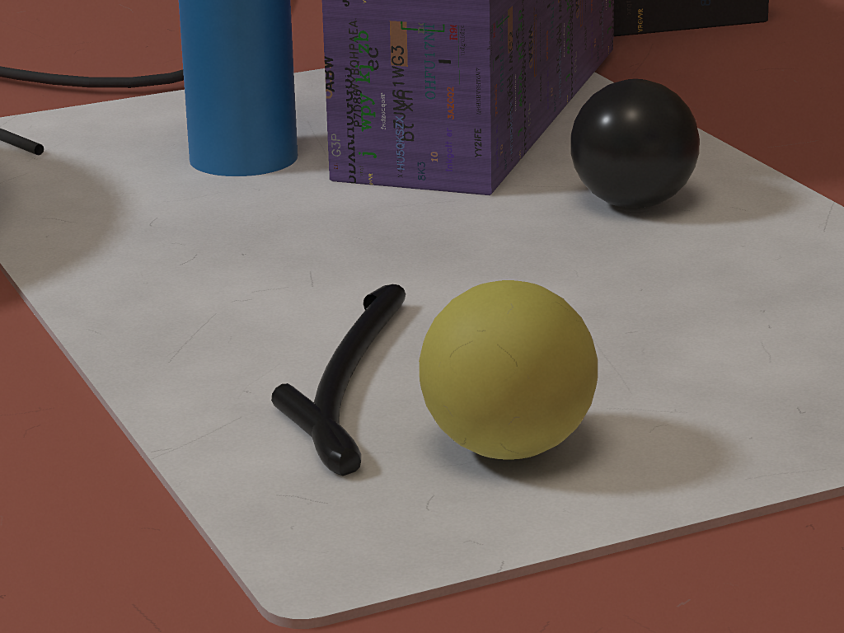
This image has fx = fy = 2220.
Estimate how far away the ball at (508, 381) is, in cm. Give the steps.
Physical span ~ 4.2 cm
Edge pixels: (508, 280), (508, 459)
Apparent span = 459 - 280 = 179 px
Depth = focal length * physical span / apparent span = 2220 * 4.2 / 179 = 52.1 cm
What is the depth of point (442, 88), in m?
0.694
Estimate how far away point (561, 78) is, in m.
0.774
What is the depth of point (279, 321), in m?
0.615
